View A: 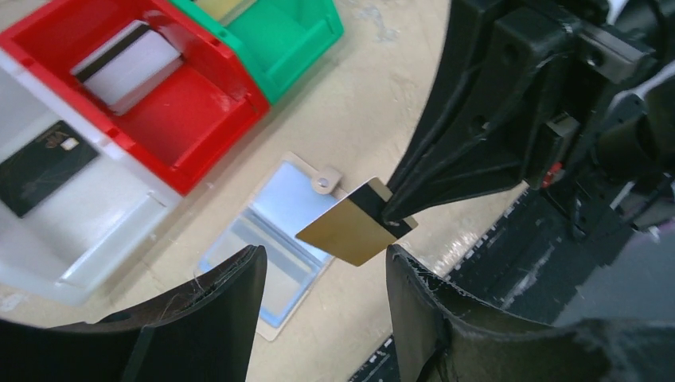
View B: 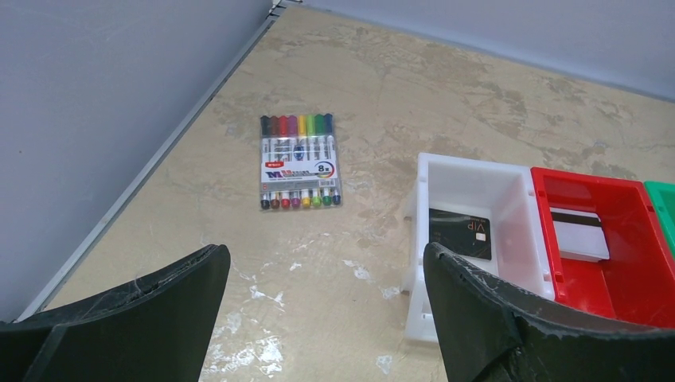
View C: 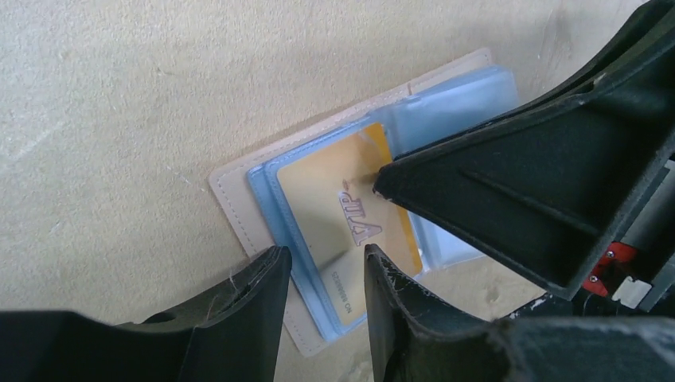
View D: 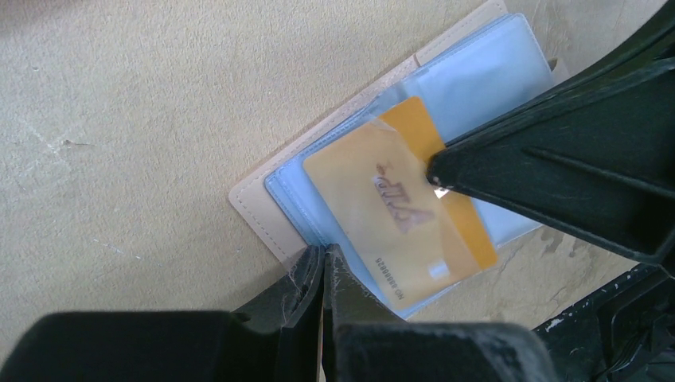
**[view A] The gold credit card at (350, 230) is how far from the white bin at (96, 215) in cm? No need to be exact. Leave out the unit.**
27

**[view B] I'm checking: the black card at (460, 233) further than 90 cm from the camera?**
no

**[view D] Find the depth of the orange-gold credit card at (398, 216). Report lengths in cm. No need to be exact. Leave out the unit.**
15

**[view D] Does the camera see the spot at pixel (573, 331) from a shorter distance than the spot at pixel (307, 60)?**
no

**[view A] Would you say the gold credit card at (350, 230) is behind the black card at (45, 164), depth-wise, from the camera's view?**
no

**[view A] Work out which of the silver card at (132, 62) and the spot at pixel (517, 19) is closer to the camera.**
spot at pixel (517, 19)

